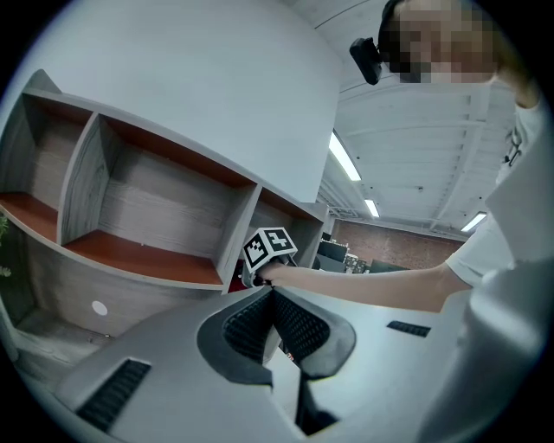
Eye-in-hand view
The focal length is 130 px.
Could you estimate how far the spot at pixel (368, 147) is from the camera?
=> 1.732m
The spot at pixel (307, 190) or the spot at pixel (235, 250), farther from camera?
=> The spot at pixel (307, 190)
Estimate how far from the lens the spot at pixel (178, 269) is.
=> 0.209m
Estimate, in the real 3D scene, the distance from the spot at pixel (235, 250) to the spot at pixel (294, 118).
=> 0.520m
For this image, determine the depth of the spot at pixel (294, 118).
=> 0.431m
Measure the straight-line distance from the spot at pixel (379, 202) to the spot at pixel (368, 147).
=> 2.409m
